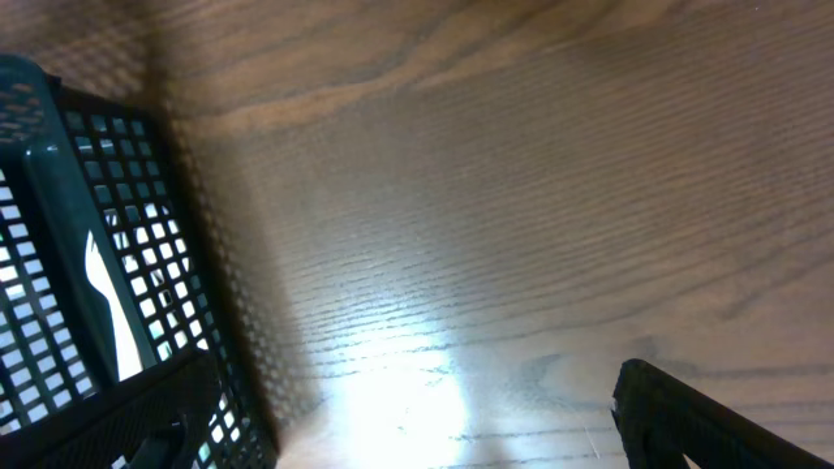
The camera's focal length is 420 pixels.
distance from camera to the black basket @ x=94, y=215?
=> Roughly 19.5 cm.
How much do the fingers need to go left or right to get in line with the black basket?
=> Left: 14.9 cm.
